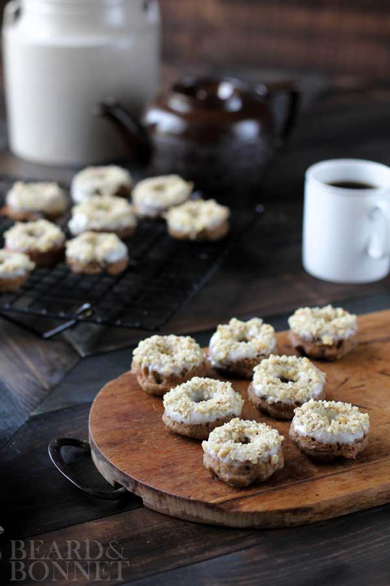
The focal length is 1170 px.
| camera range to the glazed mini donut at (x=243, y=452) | 77.2 centimetres |
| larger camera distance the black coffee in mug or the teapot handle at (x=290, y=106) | The teapot handle |
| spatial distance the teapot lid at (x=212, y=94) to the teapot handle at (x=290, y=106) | 10.9 centimetres |
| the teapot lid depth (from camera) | 114.6 centimetres |
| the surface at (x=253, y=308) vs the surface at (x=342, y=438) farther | The surface at (x=253, y=308) |
